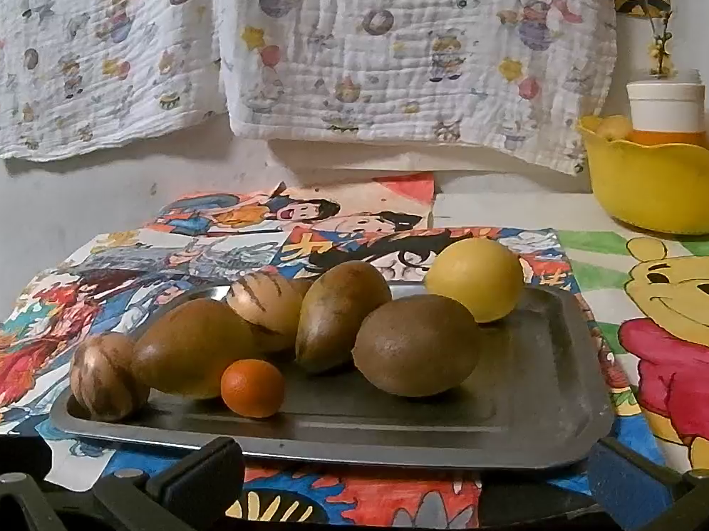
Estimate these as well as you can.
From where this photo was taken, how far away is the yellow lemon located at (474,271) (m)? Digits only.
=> 0.33
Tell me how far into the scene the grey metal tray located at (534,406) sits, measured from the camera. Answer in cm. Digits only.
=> 26
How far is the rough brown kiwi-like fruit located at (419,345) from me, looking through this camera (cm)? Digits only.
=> 26
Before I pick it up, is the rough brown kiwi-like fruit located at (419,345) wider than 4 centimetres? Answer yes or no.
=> yes
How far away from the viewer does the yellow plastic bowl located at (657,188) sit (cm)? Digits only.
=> 44
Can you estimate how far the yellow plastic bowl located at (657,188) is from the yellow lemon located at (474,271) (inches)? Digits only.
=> 9
